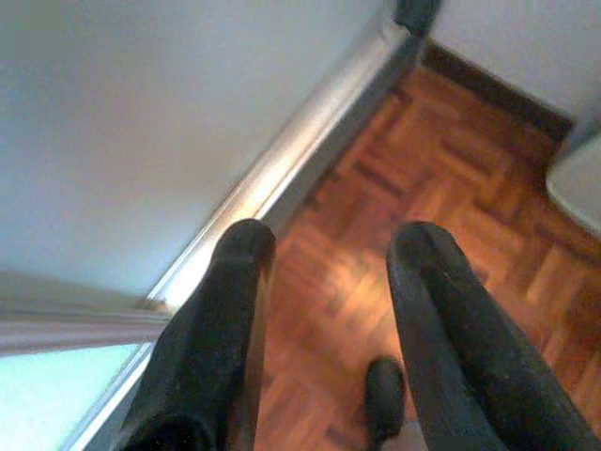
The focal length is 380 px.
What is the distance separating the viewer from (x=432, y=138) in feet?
2.60

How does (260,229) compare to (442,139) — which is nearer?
(260,229)

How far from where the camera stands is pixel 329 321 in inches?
27.42

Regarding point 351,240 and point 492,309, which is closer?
point 492,309

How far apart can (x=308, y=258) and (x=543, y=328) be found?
43.8 cm

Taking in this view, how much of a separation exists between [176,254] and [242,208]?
0.14 meters

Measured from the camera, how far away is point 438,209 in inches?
29.42

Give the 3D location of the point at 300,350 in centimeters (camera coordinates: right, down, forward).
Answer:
(-0.6, 22.6, 68.7)

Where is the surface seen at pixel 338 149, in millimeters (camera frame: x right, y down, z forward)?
(71, -154, 786)

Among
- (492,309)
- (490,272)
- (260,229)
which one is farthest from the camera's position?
(490,272)

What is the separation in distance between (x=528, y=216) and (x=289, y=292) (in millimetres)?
482

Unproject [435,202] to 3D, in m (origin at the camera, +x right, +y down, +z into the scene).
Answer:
(0.259, -0.044, 0.752)

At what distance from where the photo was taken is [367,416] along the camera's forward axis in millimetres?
629

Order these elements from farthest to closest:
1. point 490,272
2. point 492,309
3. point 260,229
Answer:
point 490,272 > point 260,229 > point 492,309

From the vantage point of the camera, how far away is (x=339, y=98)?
2.505 ft

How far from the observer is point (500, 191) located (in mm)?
756

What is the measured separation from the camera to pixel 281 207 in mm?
738

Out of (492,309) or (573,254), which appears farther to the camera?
(573,254)

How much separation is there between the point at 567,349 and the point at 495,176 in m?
0.34

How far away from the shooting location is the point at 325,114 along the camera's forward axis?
29.63 inches

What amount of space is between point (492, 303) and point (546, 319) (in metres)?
0.75

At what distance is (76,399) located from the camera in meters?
0.59

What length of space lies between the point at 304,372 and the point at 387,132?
501 millimetres
